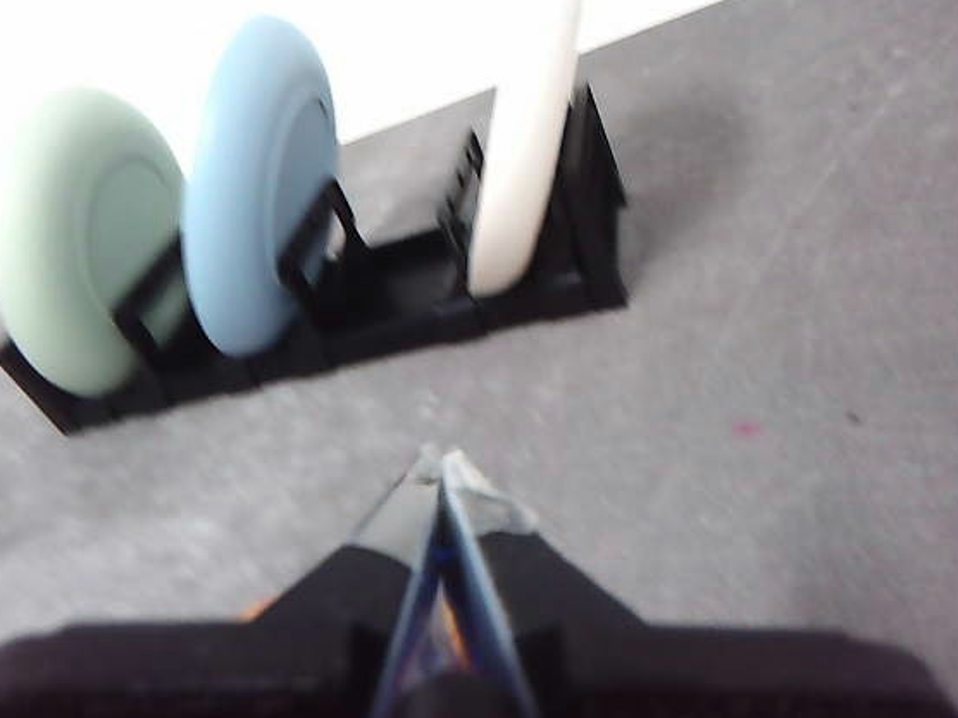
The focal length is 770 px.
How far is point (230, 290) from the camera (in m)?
0.387
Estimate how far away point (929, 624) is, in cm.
22.0
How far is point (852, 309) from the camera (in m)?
0.329
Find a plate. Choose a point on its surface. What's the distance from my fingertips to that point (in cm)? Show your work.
Where the fingertips would meet: at (442, 472), depth ≈ 13.4 cm
Plate: at (266, 152), depth ≈ 37.7 cm
Ahead = object depth - fingertip depth = 37.7 - 13.4 = 24.3 cm
Right of the fingertips ≈ -8.5 cm
Down from the fingertips ≈ -10.9 cm
Straight-line distance = sqrt(ahead^2 + right^2 + down^2) = sqrt(24.3^2 + (-8.5)^2 + (-10.9)^2) = 28.0 cm
